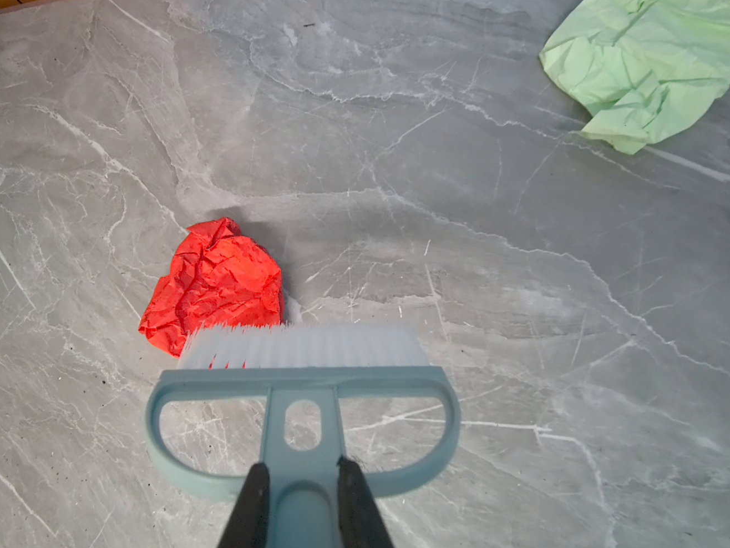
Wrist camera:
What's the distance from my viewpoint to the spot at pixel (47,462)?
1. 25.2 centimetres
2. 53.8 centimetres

1. 25.2 centimetres

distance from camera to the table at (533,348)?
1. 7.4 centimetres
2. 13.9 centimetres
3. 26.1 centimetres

3. 26.1 centimetres

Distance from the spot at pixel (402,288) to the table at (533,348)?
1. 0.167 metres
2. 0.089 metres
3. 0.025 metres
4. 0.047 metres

2. 0.089 metres

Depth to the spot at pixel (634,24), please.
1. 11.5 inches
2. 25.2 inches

1. 11.5 inches

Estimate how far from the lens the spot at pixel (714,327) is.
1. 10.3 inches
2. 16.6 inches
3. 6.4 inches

1. 10.3 inches

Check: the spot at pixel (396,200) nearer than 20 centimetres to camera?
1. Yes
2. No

2. No

